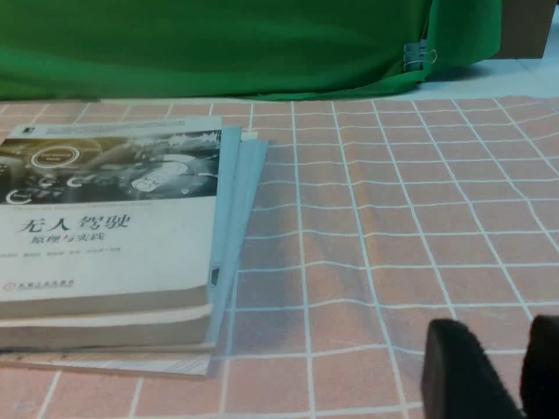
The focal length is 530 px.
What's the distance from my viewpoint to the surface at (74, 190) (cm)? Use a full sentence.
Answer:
The estimated depth of the surface at (74, 190) from the camera is 34.6cm.
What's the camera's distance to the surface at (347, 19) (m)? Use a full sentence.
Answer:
From where the picture was taken, the surface at (347, 19) is about 0.524m away.
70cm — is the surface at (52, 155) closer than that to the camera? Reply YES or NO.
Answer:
YES.
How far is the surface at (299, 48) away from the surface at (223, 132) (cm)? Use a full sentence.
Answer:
distance from the surface at (299, 48) to the surface at (223, 132) is roughly 17.4cm
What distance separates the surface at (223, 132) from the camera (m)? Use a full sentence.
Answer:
Seen from the camera, the surface at (223, 132) lies at a depth of 0.409m.
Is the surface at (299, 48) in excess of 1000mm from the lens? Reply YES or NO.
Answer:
NO.
